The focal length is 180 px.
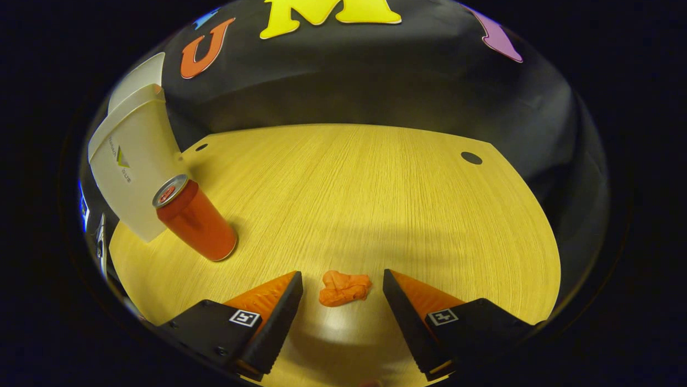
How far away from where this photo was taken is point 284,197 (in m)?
0.258

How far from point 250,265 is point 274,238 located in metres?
0.050

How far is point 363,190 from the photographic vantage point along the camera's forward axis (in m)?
0.261

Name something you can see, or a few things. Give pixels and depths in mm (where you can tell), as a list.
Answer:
- small crumpled orange paper (344, 288): 137 mm
- bin (130, 182)
- red pop can (196, 219): 126 mm
- wooden table (376, 198): 247 mm

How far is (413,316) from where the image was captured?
0.232ft

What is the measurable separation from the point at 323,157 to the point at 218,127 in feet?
1.769

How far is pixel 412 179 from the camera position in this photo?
27.4cm

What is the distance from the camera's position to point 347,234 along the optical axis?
0.204 m

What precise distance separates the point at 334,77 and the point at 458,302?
0.499m

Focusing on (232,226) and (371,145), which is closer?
(232,226)

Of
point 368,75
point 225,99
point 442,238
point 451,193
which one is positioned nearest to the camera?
point 442,238

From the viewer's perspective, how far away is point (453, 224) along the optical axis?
201 mm

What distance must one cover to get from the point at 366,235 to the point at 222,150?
1.610ft

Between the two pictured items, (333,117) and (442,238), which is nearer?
(442,238)

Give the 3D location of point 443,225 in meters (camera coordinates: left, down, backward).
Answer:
(-0.131, 0.046, -0.202)

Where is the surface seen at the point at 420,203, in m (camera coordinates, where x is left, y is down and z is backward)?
(-0.110, 0.015, -0.234)

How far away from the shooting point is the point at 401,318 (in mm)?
86

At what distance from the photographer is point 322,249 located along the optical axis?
0.619ft
